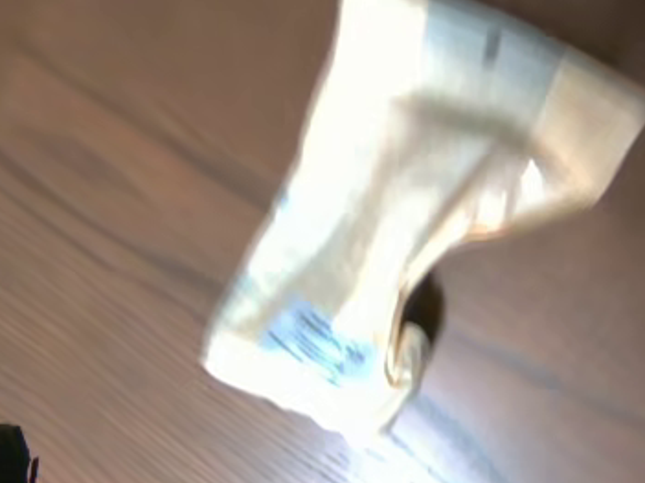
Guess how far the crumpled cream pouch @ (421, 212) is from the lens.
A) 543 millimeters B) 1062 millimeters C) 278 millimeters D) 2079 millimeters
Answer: C) 278 millimeters
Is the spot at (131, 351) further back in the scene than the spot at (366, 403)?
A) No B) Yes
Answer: B) Yes
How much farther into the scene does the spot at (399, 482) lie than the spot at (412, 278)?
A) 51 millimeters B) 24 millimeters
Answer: A) 51 millimeters
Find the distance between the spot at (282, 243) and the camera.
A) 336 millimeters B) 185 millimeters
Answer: A) 336 millimeters
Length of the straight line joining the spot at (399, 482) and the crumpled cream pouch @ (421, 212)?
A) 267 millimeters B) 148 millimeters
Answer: B) 148 millimeters
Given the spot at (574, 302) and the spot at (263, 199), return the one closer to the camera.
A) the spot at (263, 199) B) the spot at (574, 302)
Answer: B) the spot at (574, 302)
